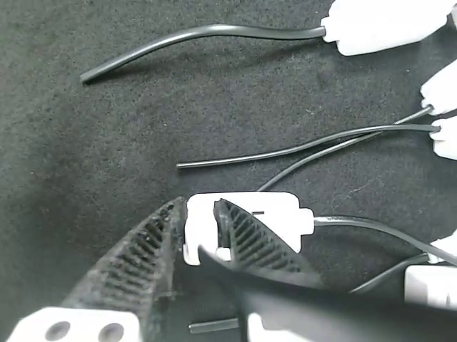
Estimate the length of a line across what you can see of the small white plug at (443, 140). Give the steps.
True size ≈ 2.1 cm
Edges: (443, 119), (443, 157)
Apparent size = 157 - 119 = 38 px
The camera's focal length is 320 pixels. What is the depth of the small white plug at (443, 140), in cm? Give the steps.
Depth = focal length · true size / apparent size = 320 · 2.1 / 38 = 17.7 cm
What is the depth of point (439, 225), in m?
0.17
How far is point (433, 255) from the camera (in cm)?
16.7
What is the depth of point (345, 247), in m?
0.17
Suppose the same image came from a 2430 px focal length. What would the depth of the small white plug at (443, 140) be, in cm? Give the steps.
Depth = focal length · true size / apparent size = 2430 · 2.1 / 38 = 134.3 cm
